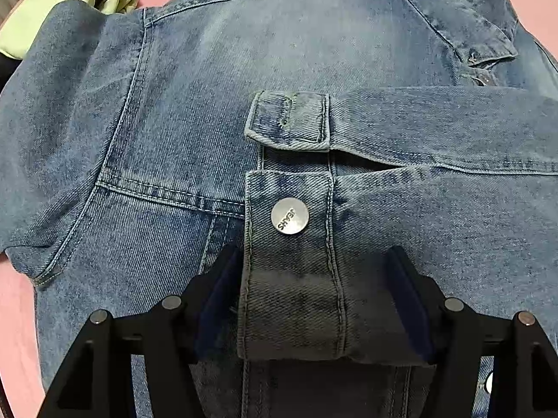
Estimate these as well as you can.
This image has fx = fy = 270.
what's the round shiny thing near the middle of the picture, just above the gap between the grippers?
a metal snap button
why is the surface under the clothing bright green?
it isn't green, it's pink
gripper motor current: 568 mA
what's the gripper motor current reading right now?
568 mA
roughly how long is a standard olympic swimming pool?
50 metres
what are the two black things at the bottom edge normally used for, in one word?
gripping
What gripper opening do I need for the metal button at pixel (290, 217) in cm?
1.5 cm
